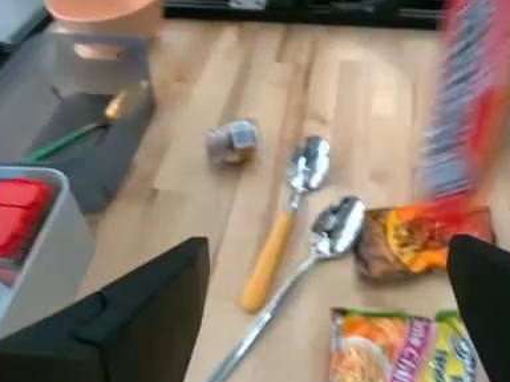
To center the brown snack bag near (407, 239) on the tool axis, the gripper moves 9.2 cm right and 12.7 cm down.
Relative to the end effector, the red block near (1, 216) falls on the left.
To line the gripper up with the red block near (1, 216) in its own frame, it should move 22.6 cm left and 8.0 cm down.
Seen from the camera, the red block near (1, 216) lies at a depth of 31.7 cm.
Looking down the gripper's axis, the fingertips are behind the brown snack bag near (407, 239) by 24.5 cm.
